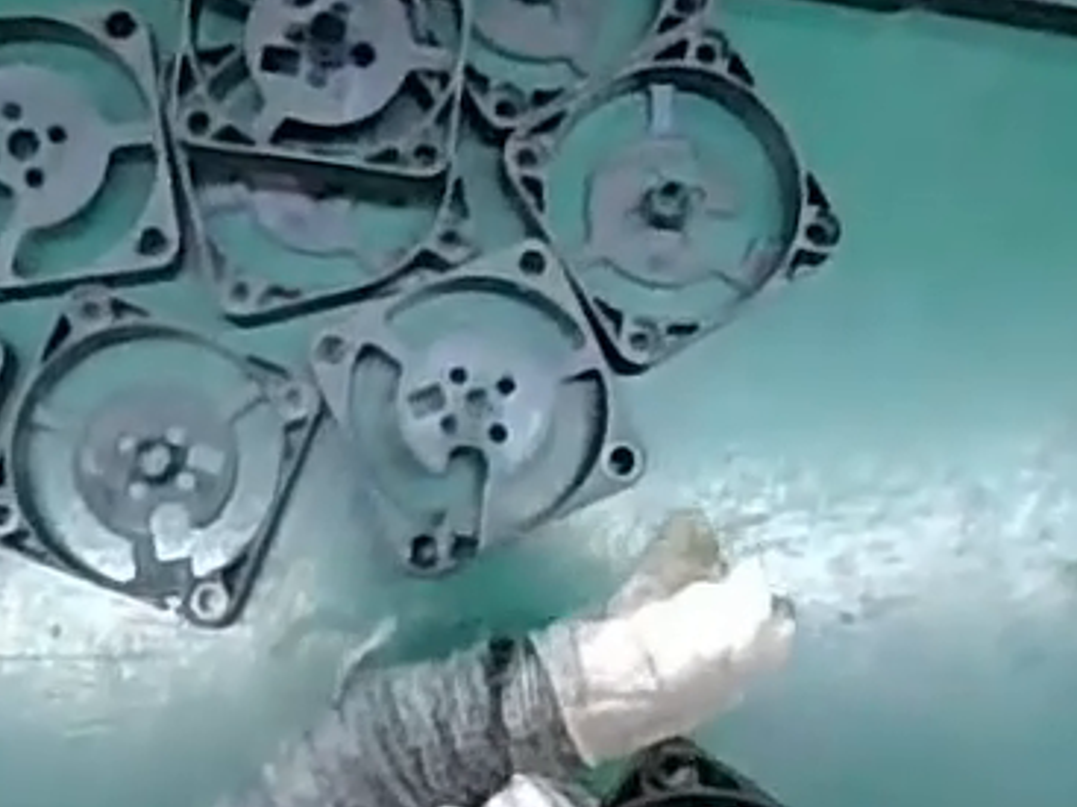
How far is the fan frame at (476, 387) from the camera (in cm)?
25.5
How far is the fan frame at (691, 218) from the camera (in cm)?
26.1
